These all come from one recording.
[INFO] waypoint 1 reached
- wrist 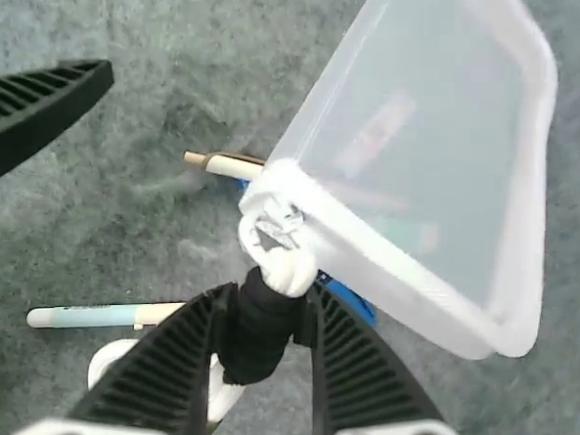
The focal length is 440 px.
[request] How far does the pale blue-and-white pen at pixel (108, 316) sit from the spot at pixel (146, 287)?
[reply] It's about 27 mm.
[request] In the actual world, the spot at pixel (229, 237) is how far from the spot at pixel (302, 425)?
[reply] Roughly 128 mm in a straight line.
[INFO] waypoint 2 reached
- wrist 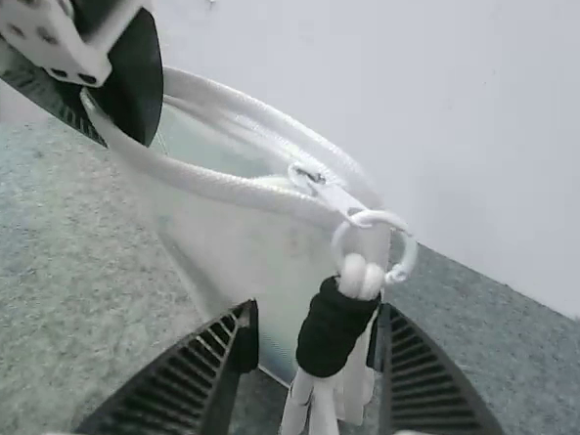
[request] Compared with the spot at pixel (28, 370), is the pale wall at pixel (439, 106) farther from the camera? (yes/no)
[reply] Yes.
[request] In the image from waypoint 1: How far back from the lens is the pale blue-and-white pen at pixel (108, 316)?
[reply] The pale blue-and-white pen at pixel (108, 316) sits about 266 mm away.
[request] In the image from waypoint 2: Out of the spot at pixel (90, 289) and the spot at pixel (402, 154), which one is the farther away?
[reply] I'd go with the spot at pixel (402, 154).
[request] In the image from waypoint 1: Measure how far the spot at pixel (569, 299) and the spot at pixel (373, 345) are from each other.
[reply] Looks like 253 mm.
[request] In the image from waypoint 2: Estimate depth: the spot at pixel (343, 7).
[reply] About 507 mm.
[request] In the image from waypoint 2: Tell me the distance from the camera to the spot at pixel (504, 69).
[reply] It's 423 mm away.
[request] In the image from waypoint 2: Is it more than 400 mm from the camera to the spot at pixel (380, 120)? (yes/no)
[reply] Yes.
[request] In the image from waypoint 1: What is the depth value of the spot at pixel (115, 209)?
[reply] It's 272 mm away.
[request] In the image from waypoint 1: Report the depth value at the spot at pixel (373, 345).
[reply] About 103 mm.
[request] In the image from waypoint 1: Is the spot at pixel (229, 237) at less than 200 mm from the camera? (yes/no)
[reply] No.
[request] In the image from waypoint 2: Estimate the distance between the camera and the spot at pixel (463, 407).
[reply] The camera is 86 mm from the spot at pixel (463, 407).
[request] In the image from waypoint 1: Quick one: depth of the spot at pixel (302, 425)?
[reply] 278 mm from the camera.
